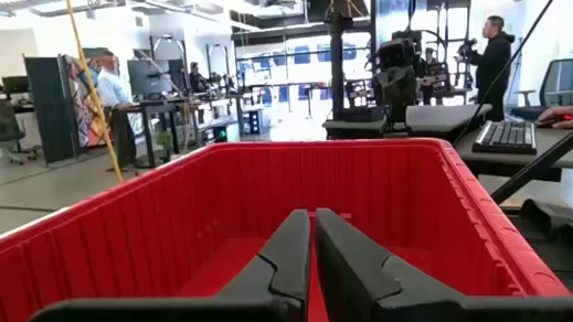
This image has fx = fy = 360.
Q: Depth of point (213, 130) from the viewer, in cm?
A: 552.0
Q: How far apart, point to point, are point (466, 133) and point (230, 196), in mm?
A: 962
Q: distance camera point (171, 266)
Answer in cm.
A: 52.0
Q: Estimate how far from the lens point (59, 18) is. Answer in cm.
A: 582.9
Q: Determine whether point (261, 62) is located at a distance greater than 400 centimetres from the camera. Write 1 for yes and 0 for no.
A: 1
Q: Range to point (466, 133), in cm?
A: 128.5
